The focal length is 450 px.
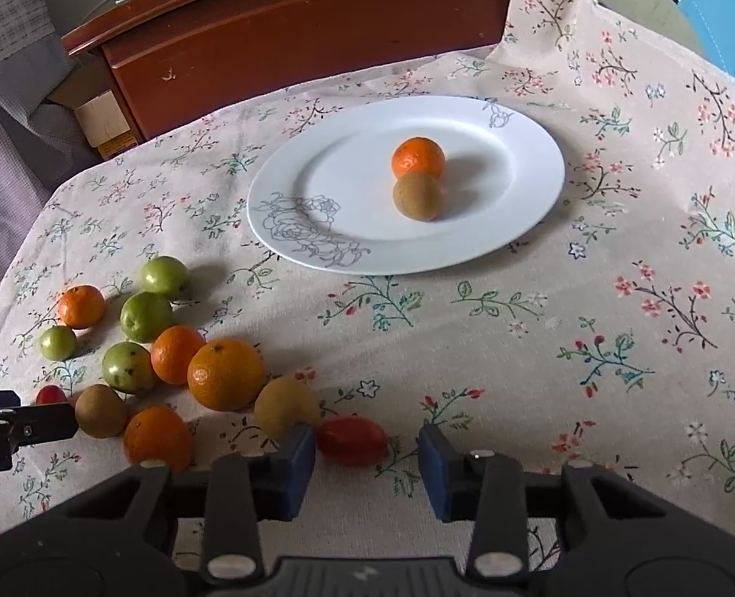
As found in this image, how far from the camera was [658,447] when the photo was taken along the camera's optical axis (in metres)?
0.14

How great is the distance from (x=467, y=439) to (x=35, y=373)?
0.28 metres

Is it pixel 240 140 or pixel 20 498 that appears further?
pixel 240 140

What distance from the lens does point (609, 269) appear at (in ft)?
0.68

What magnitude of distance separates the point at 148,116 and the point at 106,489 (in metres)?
0.47

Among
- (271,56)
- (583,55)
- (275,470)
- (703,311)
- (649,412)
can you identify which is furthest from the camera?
(271,56)

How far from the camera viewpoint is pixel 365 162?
0.31 meters

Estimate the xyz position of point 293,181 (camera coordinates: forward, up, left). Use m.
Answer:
(0.306, 0.082, 0.051)

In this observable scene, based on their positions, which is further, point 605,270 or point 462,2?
point 462,2

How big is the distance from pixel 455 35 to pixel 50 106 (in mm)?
562

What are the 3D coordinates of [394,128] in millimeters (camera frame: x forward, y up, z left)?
(337, 133, -21)

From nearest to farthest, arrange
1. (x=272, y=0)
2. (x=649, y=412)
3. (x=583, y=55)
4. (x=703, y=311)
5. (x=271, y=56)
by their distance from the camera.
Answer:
1. (x=649, y=412)
2. (x=703, y=311)
3. (x=583, y=55)
4. (x=272, y=0)
5. (x=271, y=56)

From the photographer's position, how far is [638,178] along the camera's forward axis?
25.6 cm

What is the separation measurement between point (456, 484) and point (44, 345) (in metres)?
0.27

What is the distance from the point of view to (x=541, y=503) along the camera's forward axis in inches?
3.27

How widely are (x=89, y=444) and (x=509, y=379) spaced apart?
0.701 feet

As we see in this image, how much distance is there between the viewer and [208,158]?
382mm

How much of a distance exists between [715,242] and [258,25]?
0.42 metres

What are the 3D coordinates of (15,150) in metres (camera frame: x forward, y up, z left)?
(0.468, 0.219, 0.491)

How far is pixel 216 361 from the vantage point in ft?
0.61

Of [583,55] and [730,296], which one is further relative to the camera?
[583,55]

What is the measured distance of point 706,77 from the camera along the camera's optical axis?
179 mm

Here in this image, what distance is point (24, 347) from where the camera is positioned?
0.889 feet
